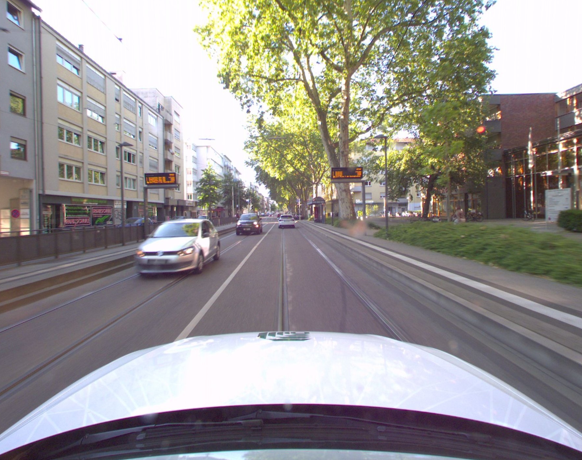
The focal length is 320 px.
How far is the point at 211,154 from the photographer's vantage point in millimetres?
70930

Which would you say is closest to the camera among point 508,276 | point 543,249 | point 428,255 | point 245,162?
point 508,276

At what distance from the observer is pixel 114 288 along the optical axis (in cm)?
697

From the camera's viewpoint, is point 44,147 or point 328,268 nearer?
point 328,268

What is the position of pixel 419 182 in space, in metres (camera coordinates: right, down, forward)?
(15.70, -5.87, 39.23)

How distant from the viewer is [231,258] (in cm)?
1102

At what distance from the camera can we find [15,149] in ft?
64.7

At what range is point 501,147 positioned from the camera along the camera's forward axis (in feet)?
114

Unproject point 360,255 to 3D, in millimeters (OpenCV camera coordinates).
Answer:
(2030, 721, 9493)

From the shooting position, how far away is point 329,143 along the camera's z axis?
25.2 metres

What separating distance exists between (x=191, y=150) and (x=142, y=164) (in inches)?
1289

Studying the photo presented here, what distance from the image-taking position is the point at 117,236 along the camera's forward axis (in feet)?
45.2

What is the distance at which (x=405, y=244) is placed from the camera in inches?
455

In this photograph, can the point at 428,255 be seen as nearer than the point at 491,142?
Yes

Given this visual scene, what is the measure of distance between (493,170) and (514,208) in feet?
15.1

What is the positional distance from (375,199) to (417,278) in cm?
6800

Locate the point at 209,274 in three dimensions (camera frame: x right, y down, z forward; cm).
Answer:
(-208, 111, 808)

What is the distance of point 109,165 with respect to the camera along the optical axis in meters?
28.9

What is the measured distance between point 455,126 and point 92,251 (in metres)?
13.5

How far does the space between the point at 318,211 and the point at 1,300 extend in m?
36.8

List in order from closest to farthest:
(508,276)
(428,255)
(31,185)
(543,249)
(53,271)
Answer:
(508,276) < (543,249) < (53,271) < (428,255) < (31,185)

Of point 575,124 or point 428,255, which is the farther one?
point 575,124

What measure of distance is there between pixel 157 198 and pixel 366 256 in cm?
3722
